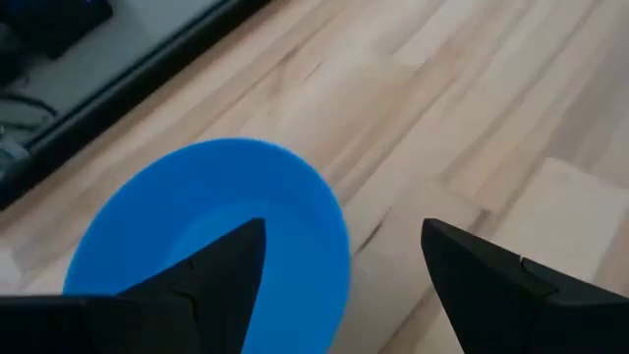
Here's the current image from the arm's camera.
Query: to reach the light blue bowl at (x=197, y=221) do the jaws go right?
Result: no
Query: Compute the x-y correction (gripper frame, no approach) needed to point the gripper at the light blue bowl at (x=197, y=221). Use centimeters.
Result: Go 7.6 centimeters to the left and 2.5 centimeters down.
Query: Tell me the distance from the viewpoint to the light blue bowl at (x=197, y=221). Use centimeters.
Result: The depth is 17.3 centimeters.
